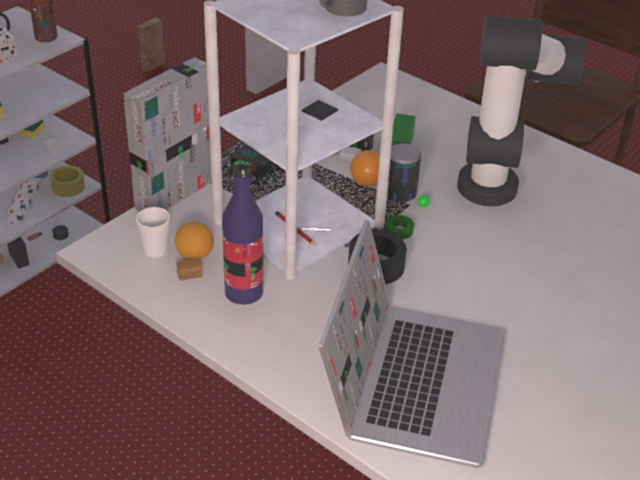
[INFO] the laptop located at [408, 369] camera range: 187 cm.
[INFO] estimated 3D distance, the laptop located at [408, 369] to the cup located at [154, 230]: 58 cm.
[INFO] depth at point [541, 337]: 196 cm.
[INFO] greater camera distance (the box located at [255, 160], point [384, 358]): The box located at [255, 160].
